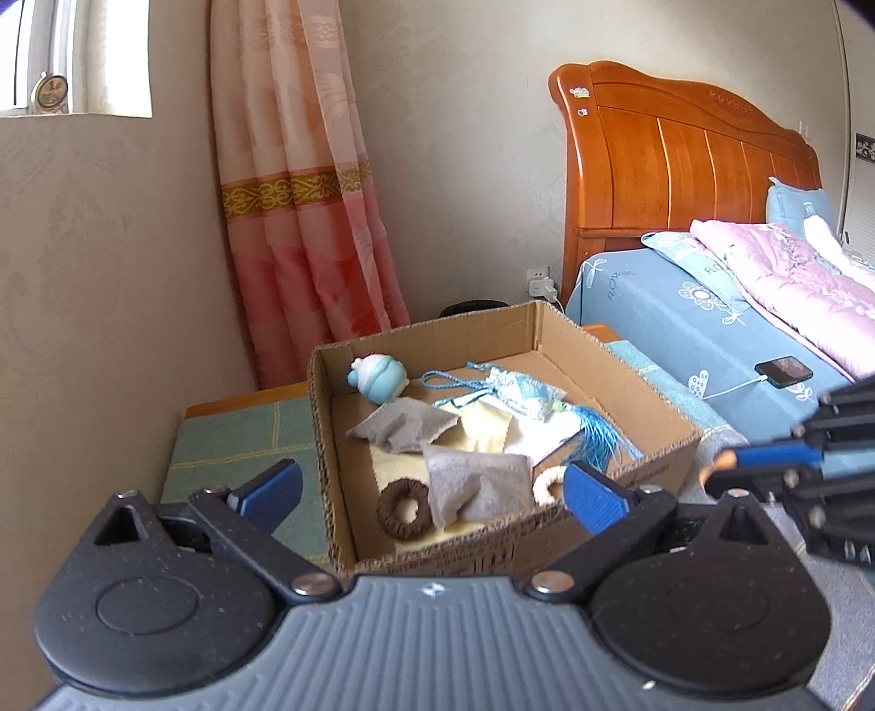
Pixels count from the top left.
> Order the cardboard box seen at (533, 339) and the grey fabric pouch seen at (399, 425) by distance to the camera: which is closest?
the grey fabric pouch
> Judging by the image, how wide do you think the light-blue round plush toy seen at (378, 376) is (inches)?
approximately 2.2 inches
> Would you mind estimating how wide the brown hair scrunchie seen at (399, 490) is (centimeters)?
approximately 3.6 centimeters
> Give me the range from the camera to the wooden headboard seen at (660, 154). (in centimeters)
approximately 104.5 centimeters
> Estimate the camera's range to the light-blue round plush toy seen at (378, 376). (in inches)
approximately 14.6 inches
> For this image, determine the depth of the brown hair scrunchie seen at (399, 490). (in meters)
approximately 0.284 meters
